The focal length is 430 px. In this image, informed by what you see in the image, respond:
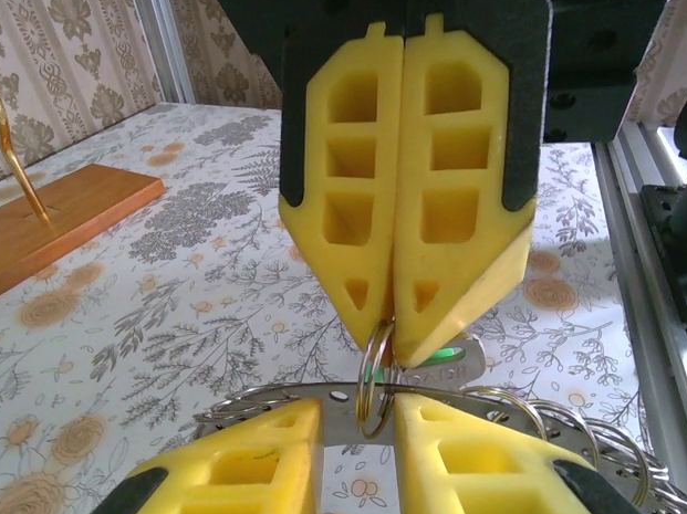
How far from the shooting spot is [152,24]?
734 millimetres

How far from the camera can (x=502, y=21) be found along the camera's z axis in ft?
0.255

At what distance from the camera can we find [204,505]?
2.35 inches

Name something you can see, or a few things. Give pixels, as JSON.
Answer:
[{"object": "small split ring", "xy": [376, 383]}]

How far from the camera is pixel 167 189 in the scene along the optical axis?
0.507 metres

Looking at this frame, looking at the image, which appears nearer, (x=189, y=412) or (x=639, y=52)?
(x=639, y=52)

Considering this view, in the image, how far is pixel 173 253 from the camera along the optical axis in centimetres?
40.2

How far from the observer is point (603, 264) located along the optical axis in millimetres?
353

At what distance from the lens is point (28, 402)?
0.278 metres

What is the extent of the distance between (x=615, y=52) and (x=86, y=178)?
1.781 ft

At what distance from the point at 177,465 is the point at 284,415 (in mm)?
21

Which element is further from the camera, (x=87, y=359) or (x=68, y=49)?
(x=68, y=49)

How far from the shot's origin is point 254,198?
0.478 m

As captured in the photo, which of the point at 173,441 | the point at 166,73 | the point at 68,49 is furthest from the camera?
the point at 166,73

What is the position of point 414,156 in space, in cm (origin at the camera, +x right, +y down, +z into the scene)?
(1.3, -1.9, 8.2)

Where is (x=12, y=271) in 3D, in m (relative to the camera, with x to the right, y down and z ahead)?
(-0.287, 0.013, 0.374)

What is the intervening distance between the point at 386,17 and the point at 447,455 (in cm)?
8.3
